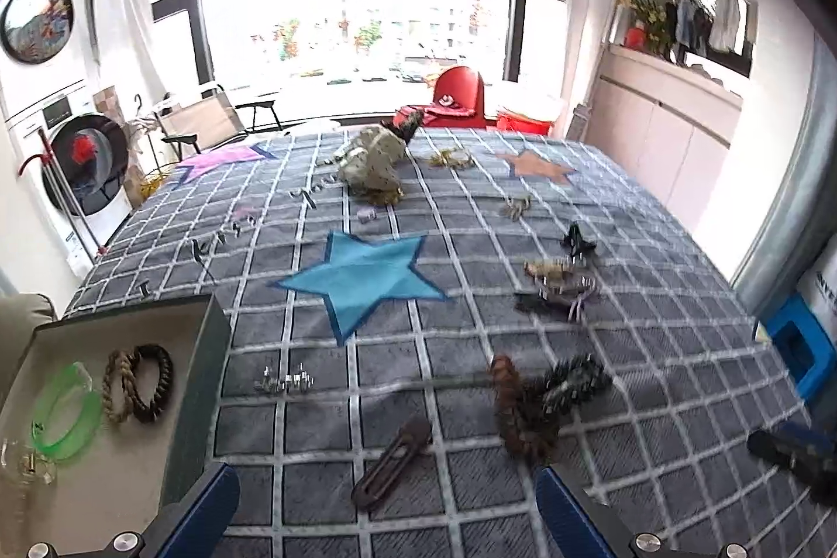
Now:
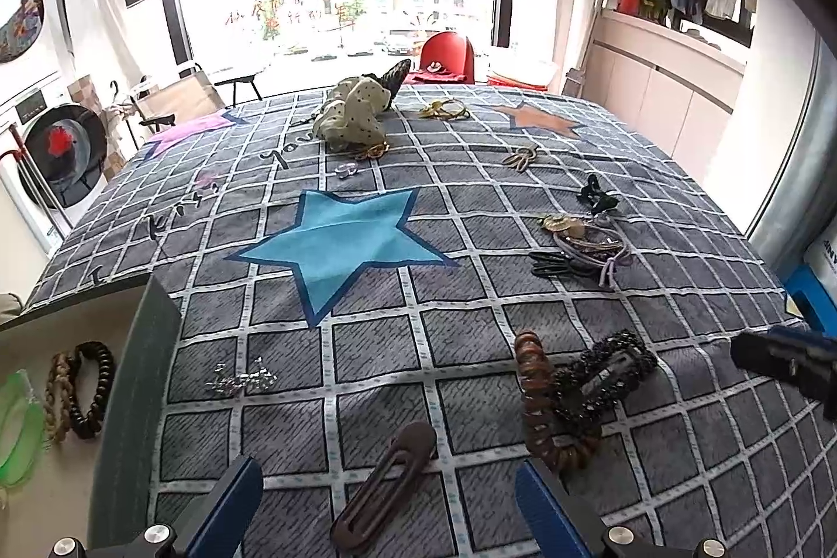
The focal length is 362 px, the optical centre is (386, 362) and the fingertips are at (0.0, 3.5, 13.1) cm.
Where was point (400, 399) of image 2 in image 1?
[407, 401]
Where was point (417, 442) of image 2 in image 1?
[418, 431]
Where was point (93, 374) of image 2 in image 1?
[151, 370]
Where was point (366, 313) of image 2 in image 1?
[382, 336]
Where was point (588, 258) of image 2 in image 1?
[561, 298]
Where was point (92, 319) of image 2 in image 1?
[149, 326]
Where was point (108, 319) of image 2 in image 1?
[167, 327]
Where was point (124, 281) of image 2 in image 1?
[179, 297]
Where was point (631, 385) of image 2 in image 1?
[586, 397]
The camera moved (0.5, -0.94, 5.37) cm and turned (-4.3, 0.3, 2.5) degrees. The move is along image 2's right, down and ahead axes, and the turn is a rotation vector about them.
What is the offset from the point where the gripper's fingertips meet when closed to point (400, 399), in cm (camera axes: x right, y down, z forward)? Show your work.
Match in image 1: (407, 401)
Lens distortion: small
Corrected for the turn = (407, 401) rotated by (4.3, -0.3, -2.5) degrees = (406, 373)
Disparity in y = 373 - 399 = -26 px
Pixels from centre = 373 - 362 = 11 px
Depth = (focal length · move down - pixels from centre · move ahead) / disparity = (362 · (-0.94) - 11 · 5.37) / (-26) = (-340.28 - 59.07) / (-26) = -399.35 / (-26) = 15.4 cm
Right of the camera = (x - centre x) · depth / focal length = (400 - 386) · 15.4 / 362 = 0.6 cm
Down from the camera = (y - centre y) · depth / focal length = (399 - 362) · 15.4 / 362 = 1.6 cm
From the fingertips = (right, down, depth) - fingertips = (0.6, 1.6, 15.4) - (0.0, 3.5, 13.1) = (0.6, -1.9, 2.3) cm
Would the fingertips close on that exact spot? no
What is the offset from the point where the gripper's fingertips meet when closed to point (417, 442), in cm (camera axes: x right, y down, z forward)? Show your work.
Match in image 1: (418, 431)
Lens distortion: small
Corrected for the turn = (418, 431) rotated by (4.3, -0.3, -2.5) degrees = (418, 402)
Disparity in y = 402 - 442 = -40 px
Pixels from centre = 402 - 362 = 40 px
Depth = (focal length · move down - pixels from centre · move ahead) / disparity = (362 · (-0.94) - 40 · 5.37) / (-40) = (-340.28 - 214.8) / (-40) = -555.08 / (-40) = 13.9 cm
Right of the camera = (x - centre x) · depth / focal length = (417 - 386) · 13.9 / 362 = 1.2 cm
Down from the camera = (y - centre y) · depth / focal length = (442 - 362) · 13.9 / 362 = 3.1 cm
From the fingertips = (right, down, depth) - fingertips = (1.2, 3.1, 13.9) - (0.0, 3.5, 13.1) = (1.2, -0.4, 0.8) cm
Would the fingertips close on that exact spot? maybe
